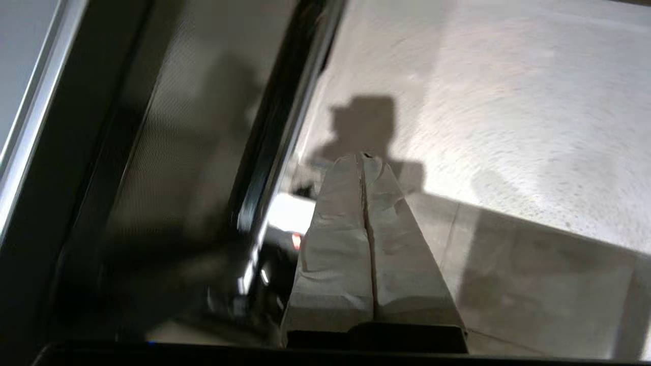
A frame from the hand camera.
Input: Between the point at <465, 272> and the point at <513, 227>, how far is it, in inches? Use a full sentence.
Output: The point at <513, 227> and the point at <465, 272> are 2.8 inches apart.
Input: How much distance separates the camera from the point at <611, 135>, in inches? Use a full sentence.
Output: From the viewpoint of this photo, the point at <611, 135> is 13.3 inches away.
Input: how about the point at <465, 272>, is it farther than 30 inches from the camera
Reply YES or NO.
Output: NO
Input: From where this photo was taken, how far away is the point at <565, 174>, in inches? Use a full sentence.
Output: The scene depth at the point at <565, 174> is 13.4 inches.
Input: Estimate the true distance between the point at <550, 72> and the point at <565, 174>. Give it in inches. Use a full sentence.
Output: A straight line from the point at <550, 72> to the point at <565, 174> would be 4.3 inches long.
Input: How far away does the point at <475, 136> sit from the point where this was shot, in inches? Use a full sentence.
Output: The depth of the point at <475, 136> is 13.9 inches.
